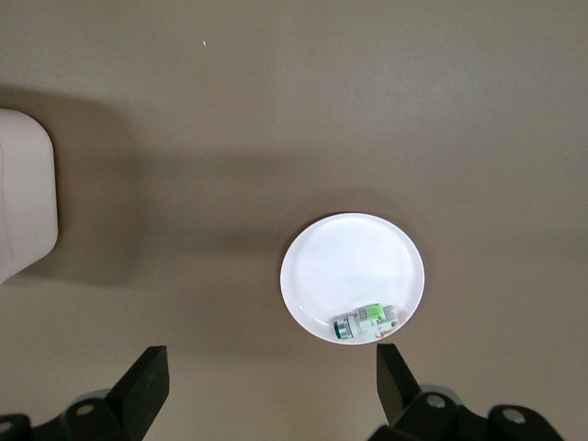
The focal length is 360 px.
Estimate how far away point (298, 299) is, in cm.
48.3
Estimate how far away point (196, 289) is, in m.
0.50
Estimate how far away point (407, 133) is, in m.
0.42
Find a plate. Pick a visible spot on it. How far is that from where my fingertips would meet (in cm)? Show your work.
Where the fingertips would meet: pixel (272, 351), depth ≈ 16.4 cm
Plate: pixel (352, 261), depth ≈ 46.7 cm
Forward = object depth - fingertip depth = 46.7 - 16.4 = 30.3 cm
Right of the fingertips ≈ 8.5 cm
Down from the fingertips ≈ -0.8 cm
Distance = sqrt(forward^2 + right^2 + down^2) = sqrt(30.3^2 + 8.5^2 + (-0.8)^2) = 31.5 cm
